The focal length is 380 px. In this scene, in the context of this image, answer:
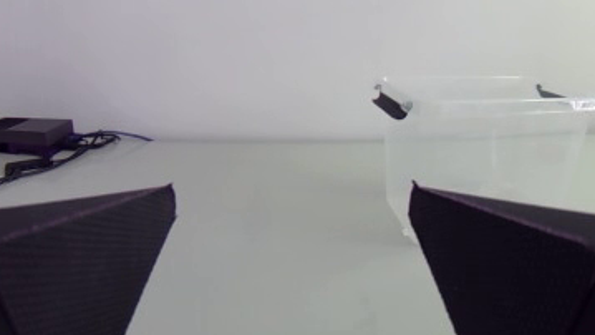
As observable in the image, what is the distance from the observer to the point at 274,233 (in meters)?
0.469

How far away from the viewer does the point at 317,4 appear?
71.4 centimetres

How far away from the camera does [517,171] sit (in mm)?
396

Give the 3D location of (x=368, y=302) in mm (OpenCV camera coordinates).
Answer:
(68, 132, 344)

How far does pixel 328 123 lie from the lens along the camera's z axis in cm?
80.9

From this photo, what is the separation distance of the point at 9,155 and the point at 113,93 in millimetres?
295

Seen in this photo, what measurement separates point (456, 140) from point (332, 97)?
447mm

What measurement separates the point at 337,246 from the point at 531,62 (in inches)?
27.24

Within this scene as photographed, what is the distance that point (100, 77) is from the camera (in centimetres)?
76.7

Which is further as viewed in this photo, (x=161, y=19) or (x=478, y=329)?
(x=161, y=19)

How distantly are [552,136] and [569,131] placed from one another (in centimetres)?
2.8

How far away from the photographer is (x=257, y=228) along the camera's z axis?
1.580 feet

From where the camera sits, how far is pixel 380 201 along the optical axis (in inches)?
21.53

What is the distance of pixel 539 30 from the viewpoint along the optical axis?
28.70 inches

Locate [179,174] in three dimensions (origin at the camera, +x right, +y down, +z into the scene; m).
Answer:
(-0.204, 0.017, 0.633)

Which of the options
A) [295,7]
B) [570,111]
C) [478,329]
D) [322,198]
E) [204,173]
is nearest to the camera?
[478,329]

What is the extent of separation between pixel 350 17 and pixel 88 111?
64.7 centimetres

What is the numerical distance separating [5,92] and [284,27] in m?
0.772

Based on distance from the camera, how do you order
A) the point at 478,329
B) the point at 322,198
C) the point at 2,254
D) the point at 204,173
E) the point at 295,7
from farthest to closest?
the point at 295,7 > the point at 204,173 > the point at 322,198 > the point at 478,329 > the point at 2,254

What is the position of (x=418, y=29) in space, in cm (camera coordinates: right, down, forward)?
(26.2, -28.8, 73.3)

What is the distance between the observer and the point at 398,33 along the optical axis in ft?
2.420

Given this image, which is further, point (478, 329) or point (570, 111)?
point (570, 111)
